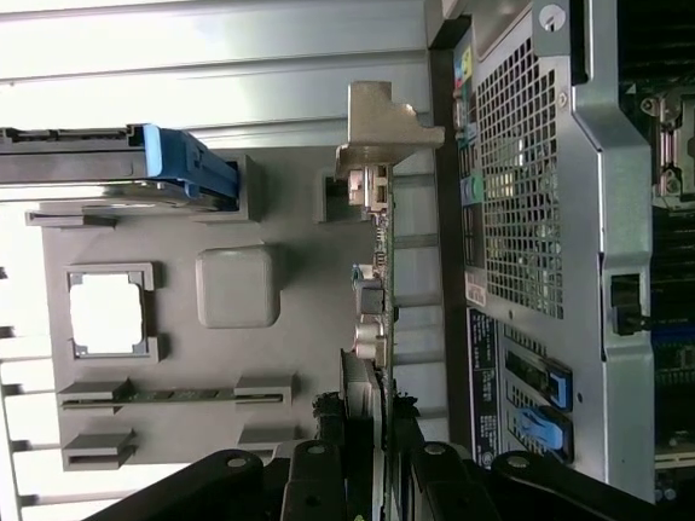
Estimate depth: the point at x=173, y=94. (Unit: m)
0.309 m or so.
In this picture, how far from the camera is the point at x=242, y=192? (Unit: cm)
Around 26.9 cm.
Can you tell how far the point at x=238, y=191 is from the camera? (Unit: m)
About 0.269 m from the camera.
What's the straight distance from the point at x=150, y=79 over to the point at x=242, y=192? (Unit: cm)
approx 11.1 cm
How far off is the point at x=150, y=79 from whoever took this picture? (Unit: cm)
30.7 cm, roughly.
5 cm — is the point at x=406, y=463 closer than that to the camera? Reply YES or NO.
NO
